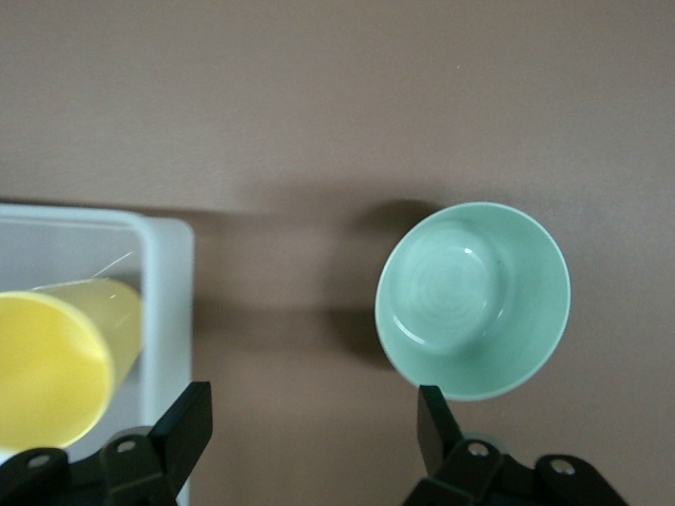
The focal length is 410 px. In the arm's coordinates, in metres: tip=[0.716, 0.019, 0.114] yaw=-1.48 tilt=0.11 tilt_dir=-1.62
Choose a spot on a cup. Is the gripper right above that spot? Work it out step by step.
Cup: at (54, 368)
Going straight down, the gripper lands at: (307, 330)
Gap right in the image ≈ -0.151 m
Gap up in the image ≈ -0.008 m
Image right, in the arm's axes = (cos(yaw), sin(yaw)) = (cos(-1.48), sin(-1.48)) = (0.091, -0.996)
Image up, in the arm's axes = (-sin(yaw), cos(yaw)) = (0.996, 0.091)
Move = gap right · image right + gap up · image up = -0.151 · (0.091, -0.996) + (-0.008) · (0.996, 0.091) = (-0.022, 0.150) m
Target = tip + move = (0.716, 0.019) + (-0.022, 0.150) = (0.694, 0.169) m
Length of the move = √((-0.022)² + 0.150²) = 0.152 m
Lined up (within 0.02 m)? 0.152 ≥ 0.02, so no
